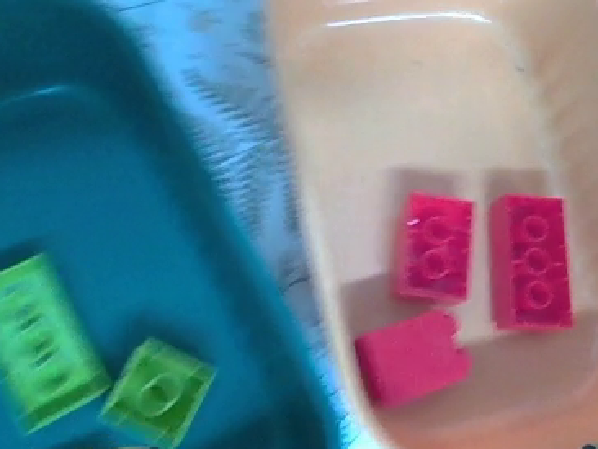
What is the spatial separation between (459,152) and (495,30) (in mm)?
78

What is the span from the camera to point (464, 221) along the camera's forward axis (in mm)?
292

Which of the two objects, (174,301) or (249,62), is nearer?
(174,301)

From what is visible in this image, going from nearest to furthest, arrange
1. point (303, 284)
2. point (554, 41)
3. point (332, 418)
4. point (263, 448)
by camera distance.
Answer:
point (332, 418), point (263, 448), point (303, 284), point (554, 41)

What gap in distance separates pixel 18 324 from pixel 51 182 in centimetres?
6.7

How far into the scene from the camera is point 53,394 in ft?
0.857

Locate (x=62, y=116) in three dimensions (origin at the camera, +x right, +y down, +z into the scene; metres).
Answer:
(-0.108, -0.049, 0.305)

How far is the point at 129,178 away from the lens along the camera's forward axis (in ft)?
0.988

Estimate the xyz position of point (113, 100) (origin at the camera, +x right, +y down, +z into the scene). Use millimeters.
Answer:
(-86, -58, 307)

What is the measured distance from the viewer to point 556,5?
314mm

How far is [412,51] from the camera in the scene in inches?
13.30

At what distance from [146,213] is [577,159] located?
0.213 meters

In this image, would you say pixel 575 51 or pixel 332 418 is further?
pixel 575 51

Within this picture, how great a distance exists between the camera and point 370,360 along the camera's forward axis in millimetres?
262

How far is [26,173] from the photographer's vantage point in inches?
11.68

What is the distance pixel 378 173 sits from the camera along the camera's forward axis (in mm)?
317

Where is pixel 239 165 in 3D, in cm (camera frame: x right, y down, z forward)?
(-2.8, -2.8, 31.2)

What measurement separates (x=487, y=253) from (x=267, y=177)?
0.115 m

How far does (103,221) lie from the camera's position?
295mm

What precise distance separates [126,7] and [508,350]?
0.834 ft

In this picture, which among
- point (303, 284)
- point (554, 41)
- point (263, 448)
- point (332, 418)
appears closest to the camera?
point (332, 418)

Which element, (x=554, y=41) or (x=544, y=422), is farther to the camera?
(x=554, y=41)

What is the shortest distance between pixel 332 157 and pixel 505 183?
0.092 metres
